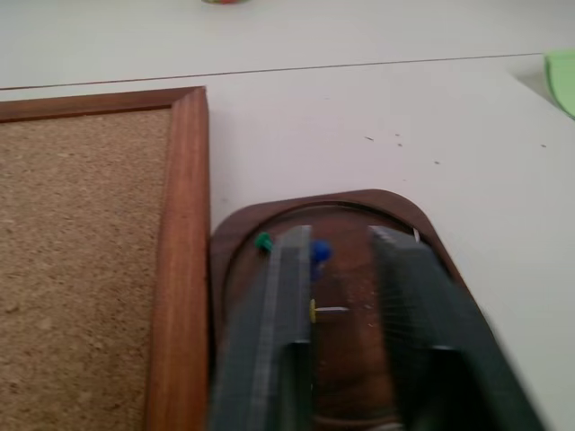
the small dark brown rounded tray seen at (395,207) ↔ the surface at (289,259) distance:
3.6 in
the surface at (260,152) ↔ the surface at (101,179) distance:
3.1 in
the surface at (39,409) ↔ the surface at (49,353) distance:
0.6 in
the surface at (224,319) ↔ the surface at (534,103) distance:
9.9 in
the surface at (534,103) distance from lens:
9.4 in
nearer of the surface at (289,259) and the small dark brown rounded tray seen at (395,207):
The surface at (289,259)
